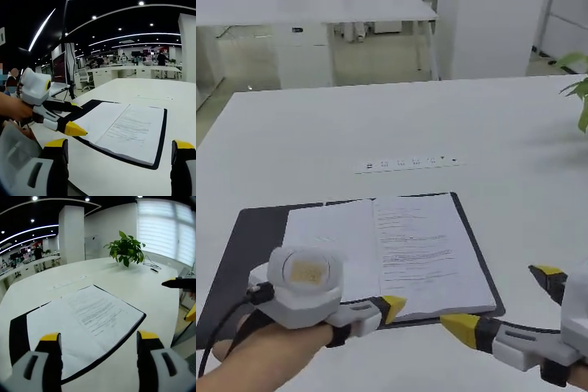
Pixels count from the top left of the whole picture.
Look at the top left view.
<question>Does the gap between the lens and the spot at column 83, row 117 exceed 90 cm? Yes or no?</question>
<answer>no</answer>
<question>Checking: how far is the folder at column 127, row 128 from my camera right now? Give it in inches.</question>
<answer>Roughly 12 in.</answer>
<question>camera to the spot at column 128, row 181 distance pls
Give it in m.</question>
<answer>I'd estimate 0.14 m.</answer>
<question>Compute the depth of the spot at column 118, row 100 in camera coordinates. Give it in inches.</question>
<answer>I'd say 22 in.</answer>
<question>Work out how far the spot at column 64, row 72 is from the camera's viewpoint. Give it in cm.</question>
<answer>Somewhere near 61 cm.</answer>
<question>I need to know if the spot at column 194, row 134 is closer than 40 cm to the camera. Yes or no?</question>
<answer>yes</answer>
